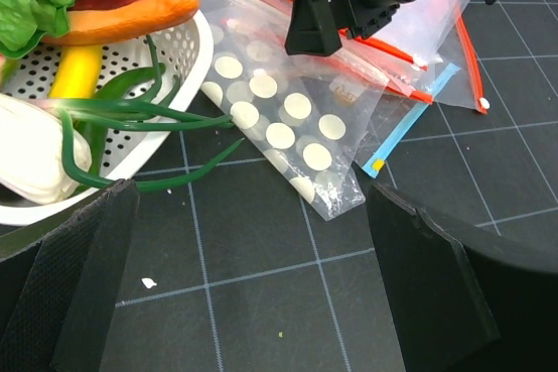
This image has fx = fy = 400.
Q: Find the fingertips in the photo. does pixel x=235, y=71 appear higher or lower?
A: Pixel x=235, y=71 is higher in the photo.
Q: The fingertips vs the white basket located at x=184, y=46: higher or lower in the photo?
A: The fingertips are lower in the photo.
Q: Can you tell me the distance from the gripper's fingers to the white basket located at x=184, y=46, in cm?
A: That's about 26 centimetres.
